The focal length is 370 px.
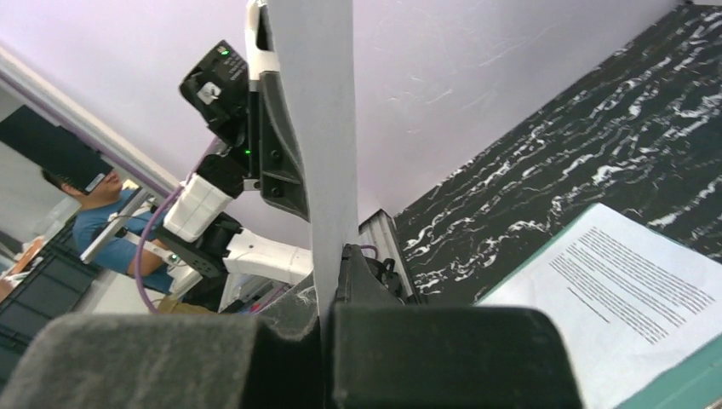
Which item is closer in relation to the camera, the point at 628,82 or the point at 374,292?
the point at 374,292

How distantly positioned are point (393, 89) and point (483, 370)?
0.784 metres

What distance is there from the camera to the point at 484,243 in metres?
0.635

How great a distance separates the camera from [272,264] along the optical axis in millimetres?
580

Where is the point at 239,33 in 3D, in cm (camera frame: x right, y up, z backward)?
(-21.9, 31.4, -65.9)

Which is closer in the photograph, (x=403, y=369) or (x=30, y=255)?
(x=403, y=369)

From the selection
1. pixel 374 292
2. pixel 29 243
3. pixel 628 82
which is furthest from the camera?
pixel 29 243

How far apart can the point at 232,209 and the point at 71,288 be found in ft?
6.562

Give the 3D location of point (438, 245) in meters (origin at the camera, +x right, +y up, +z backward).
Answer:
(0.147, -0.071, -0.705)

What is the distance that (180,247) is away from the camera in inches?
22.27

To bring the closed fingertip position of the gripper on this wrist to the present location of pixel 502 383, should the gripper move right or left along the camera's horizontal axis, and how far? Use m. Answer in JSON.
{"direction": "right", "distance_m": 0.019}

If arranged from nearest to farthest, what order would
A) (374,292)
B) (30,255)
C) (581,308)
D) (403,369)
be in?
(403,369)
(374,292)
(581,308)
(30,255)

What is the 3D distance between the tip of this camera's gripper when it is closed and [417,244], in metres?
0.616

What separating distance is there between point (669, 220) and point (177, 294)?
1.525 m

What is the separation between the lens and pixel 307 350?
0.155 ft

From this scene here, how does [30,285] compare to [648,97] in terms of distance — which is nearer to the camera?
[648,97]

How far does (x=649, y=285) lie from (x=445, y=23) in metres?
0.560

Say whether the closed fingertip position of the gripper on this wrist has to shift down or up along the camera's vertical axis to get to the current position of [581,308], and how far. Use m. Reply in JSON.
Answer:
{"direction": "down", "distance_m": 0.107}

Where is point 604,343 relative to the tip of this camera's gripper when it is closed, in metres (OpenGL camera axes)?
(0.283, -0.136, -0.266)

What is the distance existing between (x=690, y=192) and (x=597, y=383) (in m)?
0.272

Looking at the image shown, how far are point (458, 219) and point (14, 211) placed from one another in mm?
3102

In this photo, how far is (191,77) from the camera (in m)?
0.337

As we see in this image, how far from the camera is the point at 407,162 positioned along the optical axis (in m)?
0.854

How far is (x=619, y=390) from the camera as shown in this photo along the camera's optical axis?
14.87 inches

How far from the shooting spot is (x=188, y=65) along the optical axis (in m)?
0.678

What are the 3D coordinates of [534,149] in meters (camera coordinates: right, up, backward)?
(0.331, 0.113, -0.705)

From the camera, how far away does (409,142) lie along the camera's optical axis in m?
0.830
